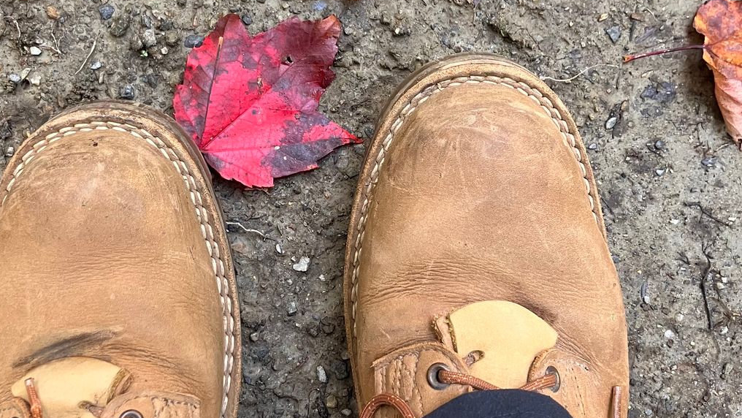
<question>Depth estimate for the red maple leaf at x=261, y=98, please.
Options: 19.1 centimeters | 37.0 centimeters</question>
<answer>37.0 centimeters</answer>
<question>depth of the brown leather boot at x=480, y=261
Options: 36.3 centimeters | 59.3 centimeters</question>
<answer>36.3 centimeters</answer>
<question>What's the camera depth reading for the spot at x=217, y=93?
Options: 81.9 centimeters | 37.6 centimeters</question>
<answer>37.6 centimeters</answer>
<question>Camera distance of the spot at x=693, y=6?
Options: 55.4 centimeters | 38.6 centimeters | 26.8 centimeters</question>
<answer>38.6 centimeters</answer>
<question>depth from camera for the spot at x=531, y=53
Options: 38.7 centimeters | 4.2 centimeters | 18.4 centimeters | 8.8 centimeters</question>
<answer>38.7 centimeters</answer>
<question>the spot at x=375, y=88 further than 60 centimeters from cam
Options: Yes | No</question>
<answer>No</answer>
